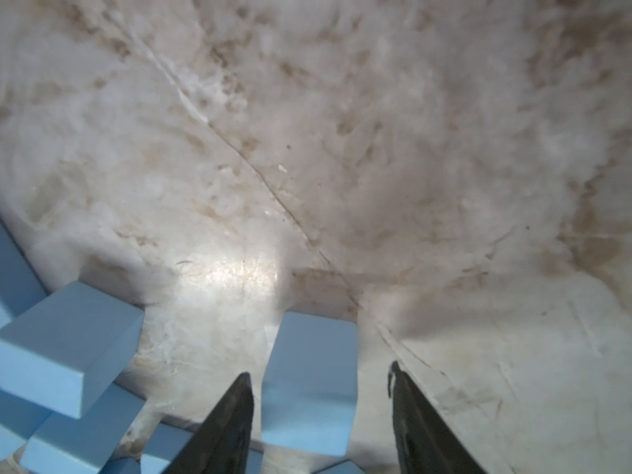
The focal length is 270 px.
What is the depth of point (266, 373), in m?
0.085
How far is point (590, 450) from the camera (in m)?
0.123
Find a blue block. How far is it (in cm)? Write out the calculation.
Position in the image: (303, 382)
Edges: (264, 375), (357, 391)
Span in pixels = √((357 − 264)² + (391 − 375)²) = 94 px
Physical span ≈ 3.0 cm
Distance = focal length × physical span / span in pixels = 270 × 3.0 / 94 = 8.6 cm
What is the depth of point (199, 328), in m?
0.116
